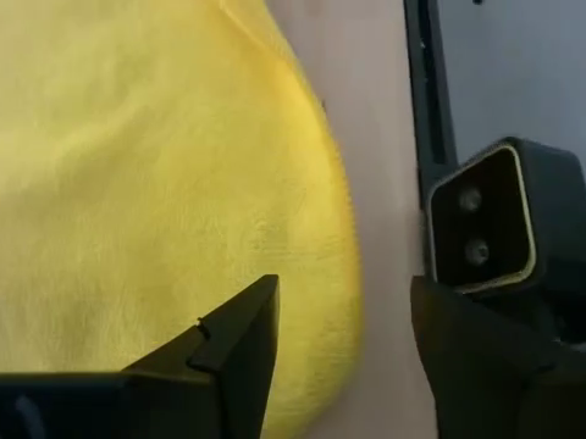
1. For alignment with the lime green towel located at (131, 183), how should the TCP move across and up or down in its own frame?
2.8 in to the left, then 0.9 in up
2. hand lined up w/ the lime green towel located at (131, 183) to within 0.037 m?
No
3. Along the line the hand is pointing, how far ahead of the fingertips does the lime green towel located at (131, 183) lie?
Approximately 1.3 in
